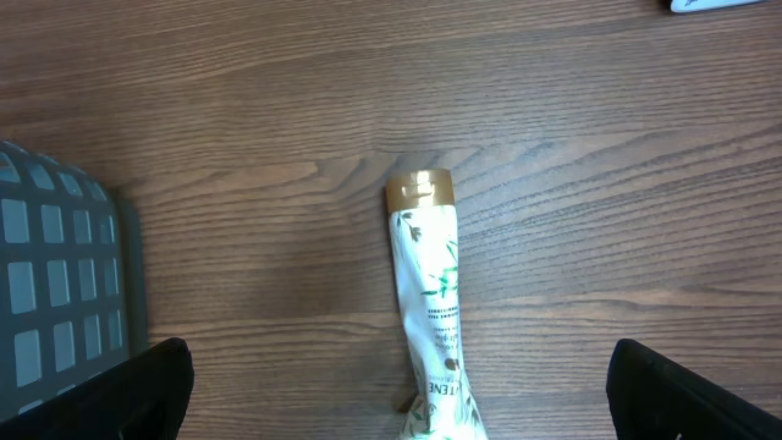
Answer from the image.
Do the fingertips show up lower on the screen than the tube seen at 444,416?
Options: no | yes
no
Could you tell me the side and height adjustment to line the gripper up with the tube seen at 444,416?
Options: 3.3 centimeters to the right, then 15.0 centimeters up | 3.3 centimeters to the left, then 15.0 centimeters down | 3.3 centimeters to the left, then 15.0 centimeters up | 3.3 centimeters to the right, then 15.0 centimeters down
3.3 centimeters to the right, then 15.0 centimeters down
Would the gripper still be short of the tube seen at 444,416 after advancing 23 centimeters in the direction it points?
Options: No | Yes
No
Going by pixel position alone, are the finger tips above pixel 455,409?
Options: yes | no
yes
